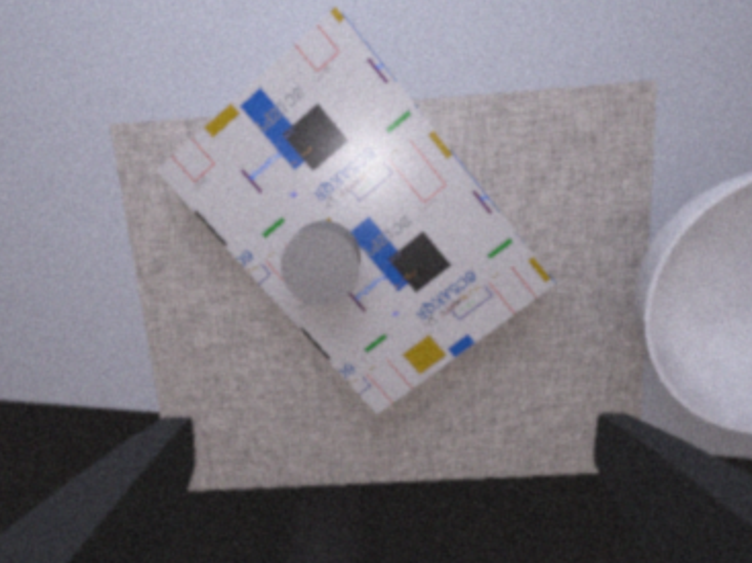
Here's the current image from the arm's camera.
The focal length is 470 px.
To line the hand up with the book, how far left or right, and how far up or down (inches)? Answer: left by 0.0 / up by 1.5
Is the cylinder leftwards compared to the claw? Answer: Yes.
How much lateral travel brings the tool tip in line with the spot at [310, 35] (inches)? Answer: left by 1.4
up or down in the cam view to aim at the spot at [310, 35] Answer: up
